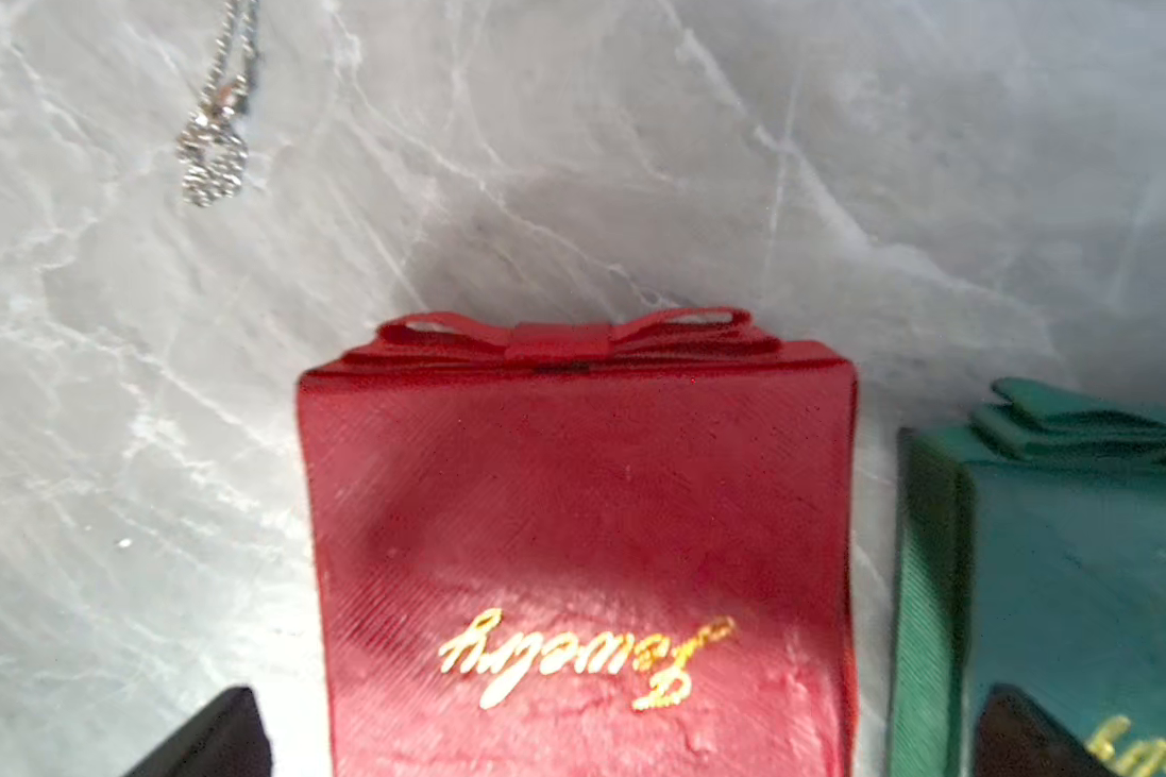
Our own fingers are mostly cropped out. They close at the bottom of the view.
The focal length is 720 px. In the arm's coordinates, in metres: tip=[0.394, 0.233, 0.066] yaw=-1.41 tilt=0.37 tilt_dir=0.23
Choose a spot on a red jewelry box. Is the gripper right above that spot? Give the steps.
Red jewelry box: at (579, 495)
Going straight down, the gripper lands at: (625, 659)
Gap right in the image ≈ -0.007 m
Gap up in the image ≈ 0.024 m
Image right, in the arm's axes = (cos(yaw), sin(yaw)) = (cos(-1.41), sin(-1.41)) = (0.160, -0.987)
Image up, in the arm's axes = (-sin(yaw), cos(yaw)) = (0.987, 0.160)
Move = gap right × image right + gap up × image up = -0.007 × (0.160, -0.987) + 0.024 × (0.987, 0.160) = (0.023, 0.011) m
Goal = tip + move = (0.394, 0.233) + (0.023, 0.011) = (0.417, 0.244) m
Distance to move = √(0.023² + 0.011²) = 0.025 m
Lined up (within 0.02 m)? 0.025 ≥ 0.02, so no
